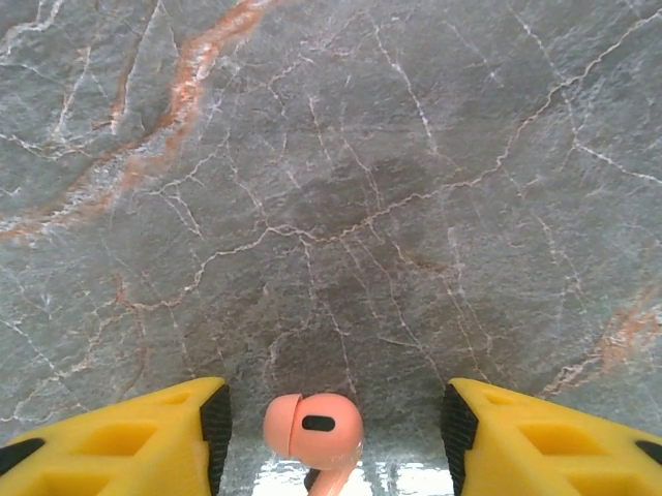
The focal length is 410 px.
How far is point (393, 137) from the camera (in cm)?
8.9
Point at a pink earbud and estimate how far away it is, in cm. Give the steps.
Pixel: (316, 429)
Edges: (268, 444), (361, 444)
Apparent span = 361 - 268 = 93 px
Real span ≈ 2.0 cm
Distance = focal length * real span / apparent span = 410 * 2.0 / 93 = 8.8 cm
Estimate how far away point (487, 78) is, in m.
0.086
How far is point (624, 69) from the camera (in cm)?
8.5
